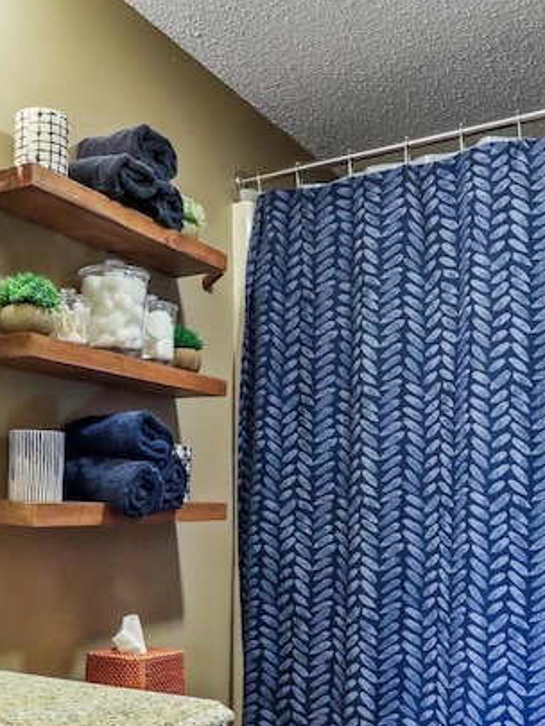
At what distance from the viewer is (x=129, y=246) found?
181 centimetres

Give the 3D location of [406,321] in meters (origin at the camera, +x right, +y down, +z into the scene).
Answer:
(0.30, -0.09, 2.13)

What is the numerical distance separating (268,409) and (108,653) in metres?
0.82

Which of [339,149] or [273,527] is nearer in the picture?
[273,527]

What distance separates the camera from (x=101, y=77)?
75.6 inches

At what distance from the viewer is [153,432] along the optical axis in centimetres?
163

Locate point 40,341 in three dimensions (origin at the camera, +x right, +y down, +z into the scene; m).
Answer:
(-0.38, -0.03, 1.46)

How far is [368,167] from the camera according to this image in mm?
2847

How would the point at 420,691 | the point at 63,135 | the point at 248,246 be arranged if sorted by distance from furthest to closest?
the point at 248,246
the point at 420,691
the point at 63,135

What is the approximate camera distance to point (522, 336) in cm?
201

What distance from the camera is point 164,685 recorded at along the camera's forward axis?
165 centimetres

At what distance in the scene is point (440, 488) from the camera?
6.64 ft

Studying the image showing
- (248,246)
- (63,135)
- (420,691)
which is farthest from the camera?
(248,246)

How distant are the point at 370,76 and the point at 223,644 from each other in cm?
145

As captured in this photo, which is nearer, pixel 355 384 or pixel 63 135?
pixel 63 135

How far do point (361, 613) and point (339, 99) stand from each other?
1316mm

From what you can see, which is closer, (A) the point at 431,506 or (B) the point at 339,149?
(A) the point at 431,506

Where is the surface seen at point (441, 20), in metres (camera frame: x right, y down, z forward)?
(0.36, -0.73, 2.15)

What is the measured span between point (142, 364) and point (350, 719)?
99 cm

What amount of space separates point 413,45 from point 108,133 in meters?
0.77

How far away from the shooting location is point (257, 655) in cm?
215

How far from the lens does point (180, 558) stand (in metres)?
2.03

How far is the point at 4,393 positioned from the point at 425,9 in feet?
4.09
